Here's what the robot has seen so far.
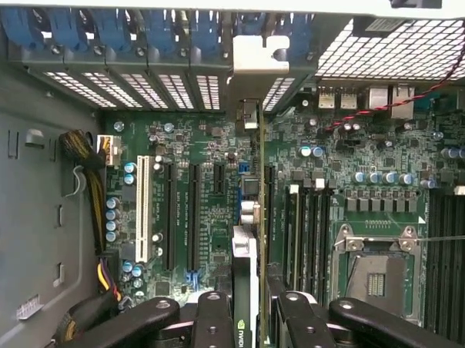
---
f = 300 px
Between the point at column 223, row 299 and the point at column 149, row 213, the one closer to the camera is the point at column 223, row 299.
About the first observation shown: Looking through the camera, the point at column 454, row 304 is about 0.258 meters away.
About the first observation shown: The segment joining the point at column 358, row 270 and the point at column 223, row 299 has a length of 0.188 meters.
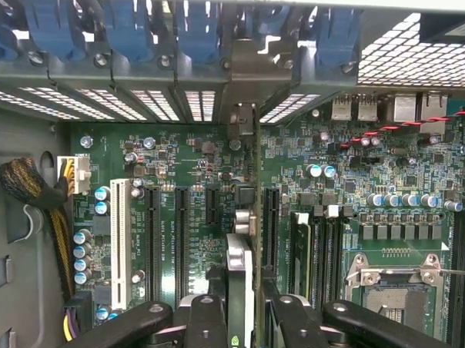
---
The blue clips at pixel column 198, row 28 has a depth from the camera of 0.085 meters.
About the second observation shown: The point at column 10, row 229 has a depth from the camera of 0.150 meters.
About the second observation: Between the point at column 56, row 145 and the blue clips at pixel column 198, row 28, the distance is 0.152 meters.
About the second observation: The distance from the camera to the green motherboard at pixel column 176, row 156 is 0.208 meters.
